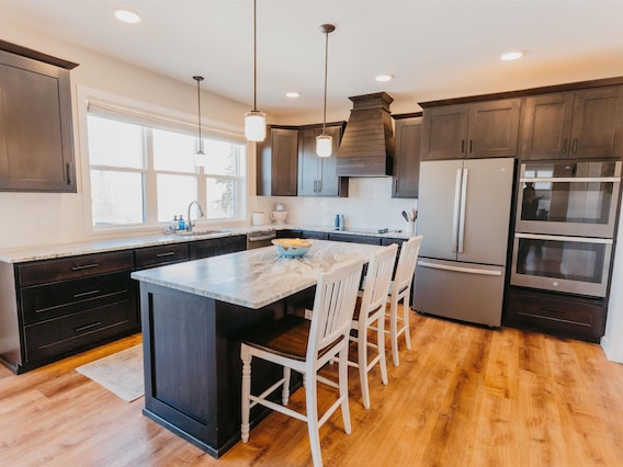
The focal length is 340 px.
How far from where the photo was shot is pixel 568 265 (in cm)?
329

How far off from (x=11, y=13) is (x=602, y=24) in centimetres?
440

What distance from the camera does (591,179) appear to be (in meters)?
3.11

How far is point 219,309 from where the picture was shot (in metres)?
1.70

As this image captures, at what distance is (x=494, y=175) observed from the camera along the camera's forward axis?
11.3 ft

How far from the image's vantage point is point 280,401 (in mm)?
2247

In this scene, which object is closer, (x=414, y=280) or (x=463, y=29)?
(x=463, y=29)

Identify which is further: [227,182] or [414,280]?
[227,182]

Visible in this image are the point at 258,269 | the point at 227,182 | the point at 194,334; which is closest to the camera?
the point at 194,334

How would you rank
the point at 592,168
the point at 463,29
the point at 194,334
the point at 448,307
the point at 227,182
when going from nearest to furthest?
the point at 194,334
the point at 463,29
the point at 592,168
the point at 448,307
the point at 227,182

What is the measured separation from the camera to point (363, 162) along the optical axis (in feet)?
14.6

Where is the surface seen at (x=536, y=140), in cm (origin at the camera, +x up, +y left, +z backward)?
(90, -218, -333)

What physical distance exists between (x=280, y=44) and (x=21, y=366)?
10.7 feet

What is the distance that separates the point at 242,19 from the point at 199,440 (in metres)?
2.82

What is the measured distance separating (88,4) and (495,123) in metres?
3.65

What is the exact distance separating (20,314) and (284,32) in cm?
292

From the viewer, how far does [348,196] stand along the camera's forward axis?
5.11 meters

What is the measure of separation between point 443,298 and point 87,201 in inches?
150

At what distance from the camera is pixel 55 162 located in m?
2.71

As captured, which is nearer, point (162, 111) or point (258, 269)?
point (258, 269)

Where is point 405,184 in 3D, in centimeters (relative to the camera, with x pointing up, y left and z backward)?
(63, -121, -440)

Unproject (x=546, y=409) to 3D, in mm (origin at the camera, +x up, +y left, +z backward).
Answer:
(-1146, -1529, -2237)

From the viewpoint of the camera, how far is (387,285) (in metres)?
2.45
